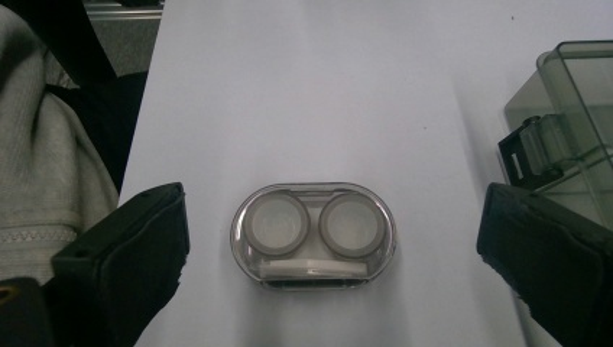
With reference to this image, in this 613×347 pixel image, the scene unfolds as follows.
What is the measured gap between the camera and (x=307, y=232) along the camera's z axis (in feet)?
0.402

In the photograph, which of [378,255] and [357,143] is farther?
[357,143]

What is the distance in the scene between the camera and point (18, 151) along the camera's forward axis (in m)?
0.181

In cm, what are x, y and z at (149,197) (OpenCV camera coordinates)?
(-4.0, 0.6, 7.9)

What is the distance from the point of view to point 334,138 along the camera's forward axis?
0.519 ft

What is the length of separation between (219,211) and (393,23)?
0.149 metres

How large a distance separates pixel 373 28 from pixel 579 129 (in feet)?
0.390

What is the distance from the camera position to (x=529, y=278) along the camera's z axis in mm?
72

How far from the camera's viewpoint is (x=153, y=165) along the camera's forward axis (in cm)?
15.5

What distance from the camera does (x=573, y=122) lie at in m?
0.114

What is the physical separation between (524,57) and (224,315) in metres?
0.206

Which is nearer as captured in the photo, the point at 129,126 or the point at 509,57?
the point at 509,57

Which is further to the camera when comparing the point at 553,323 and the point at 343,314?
the point at 343,314

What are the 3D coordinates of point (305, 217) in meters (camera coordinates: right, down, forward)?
(0.000, 0.017, 0.124)

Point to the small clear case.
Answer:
(313,232)

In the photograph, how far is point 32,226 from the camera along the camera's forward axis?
16.1 cm

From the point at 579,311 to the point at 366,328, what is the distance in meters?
0.077

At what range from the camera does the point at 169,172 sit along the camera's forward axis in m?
0.153
